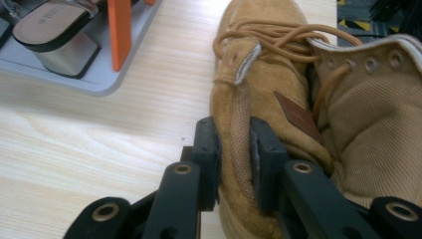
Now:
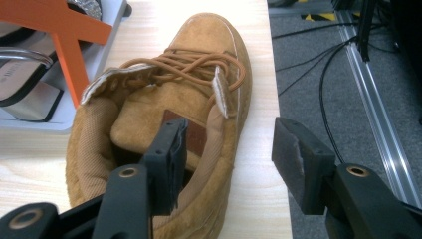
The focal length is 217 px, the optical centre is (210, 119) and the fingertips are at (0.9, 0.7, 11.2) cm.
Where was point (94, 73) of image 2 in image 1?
[137, 34]
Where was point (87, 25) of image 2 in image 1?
out of view
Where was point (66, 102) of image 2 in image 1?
[102, 60]
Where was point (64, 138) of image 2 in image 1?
[95, 101]
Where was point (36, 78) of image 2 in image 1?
[78, 26]
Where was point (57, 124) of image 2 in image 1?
[89, 84]
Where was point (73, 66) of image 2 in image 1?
[121, 21]
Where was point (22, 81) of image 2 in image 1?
[63, 27]
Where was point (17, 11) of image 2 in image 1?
out of view
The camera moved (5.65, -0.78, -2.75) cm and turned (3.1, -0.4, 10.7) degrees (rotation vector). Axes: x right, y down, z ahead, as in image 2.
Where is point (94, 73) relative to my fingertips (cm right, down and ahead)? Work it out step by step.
Same point in image 1: (137, 34)
Lens distortion: small
With the camera's turn undone = (137, 34) rotated by (-3.1, 0.4, -10.7) degrees = (127, 62)
Parallax in x = 127 - 94 = 33 px
Pixels from centre = 127 - 210 = -83 px
Depth = (focal length × move right - pixels from centre × move ahead) / parallax = (217 × 5.65 - (-83) × (-2.75)) / 33 = (1226.05 - 228.25) / 33 = 997.8 / 33 = 30.2 cm
Right of the camera ≈ -16.3 cm
Down from the camera ≈ -6.5 cm
From the fingertips = (right, down, depth) - fingertips = (-16.3, -6.5, 30.2) - (0.9, 0.7, 11.2) = (-17.2, -7.2, 19.0) cm
Between the fingers? no
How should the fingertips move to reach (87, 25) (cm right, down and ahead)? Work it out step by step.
Same point in image 1: out of view, so can't triangulate
Depth by eye ≈ 27.3 cm
Right of the camera ≈ -15.7 cm
Down from the camera ≈ -11.9 cm
From the fingertips = (right, down, depth) - fingertips = (-15.7, -11.9, 27.3) - (0.9, 0.7, 11.2) = (-16.6, -12.6, 16.1) cm
Between the fingers? no
